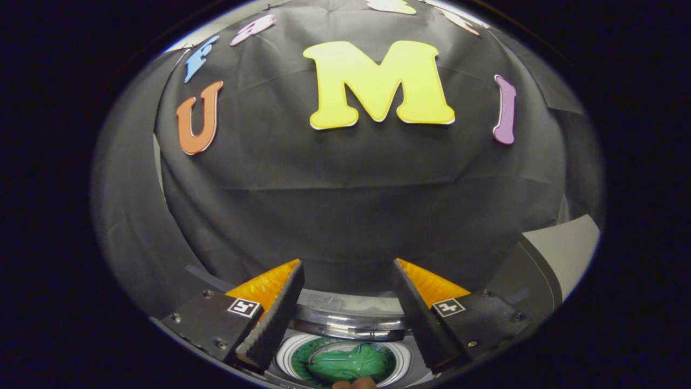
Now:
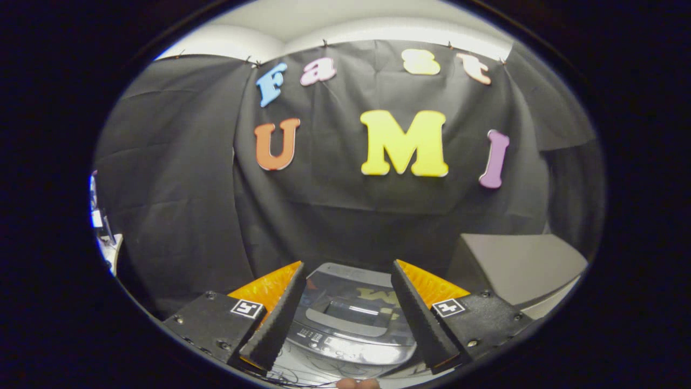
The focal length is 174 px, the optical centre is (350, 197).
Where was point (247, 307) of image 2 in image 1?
on the gripper
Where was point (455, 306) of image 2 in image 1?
on the gripper
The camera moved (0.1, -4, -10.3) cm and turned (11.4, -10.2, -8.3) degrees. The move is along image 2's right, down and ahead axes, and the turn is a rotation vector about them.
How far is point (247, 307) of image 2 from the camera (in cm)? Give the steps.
In image 1: it moves with the camera, so can't triangulate
Estimated depth ≈ 5.8 cm
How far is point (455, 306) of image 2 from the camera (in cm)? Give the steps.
In image 1: it moves with the camera, so can't triangulate
Estimated depth ≈ 6.0 cm
